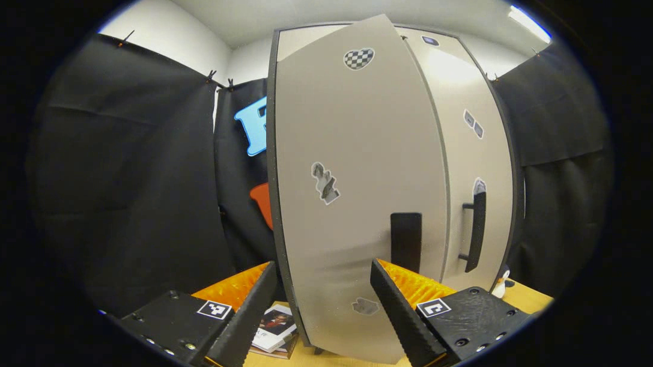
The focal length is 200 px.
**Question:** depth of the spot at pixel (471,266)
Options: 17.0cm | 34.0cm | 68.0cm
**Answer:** 17.0cm

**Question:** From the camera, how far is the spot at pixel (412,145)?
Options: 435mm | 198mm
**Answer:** 198mm

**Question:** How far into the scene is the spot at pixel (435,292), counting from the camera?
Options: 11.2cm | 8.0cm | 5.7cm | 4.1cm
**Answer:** 8.0cm

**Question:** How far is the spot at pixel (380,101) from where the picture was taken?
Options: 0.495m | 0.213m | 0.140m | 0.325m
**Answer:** 0.213m

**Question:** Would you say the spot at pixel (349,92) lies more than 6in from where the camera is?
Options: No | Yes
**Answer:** Yes

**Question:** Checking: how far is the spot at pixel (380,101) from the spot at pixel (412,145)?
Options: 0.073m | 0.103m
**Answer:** 0.073m

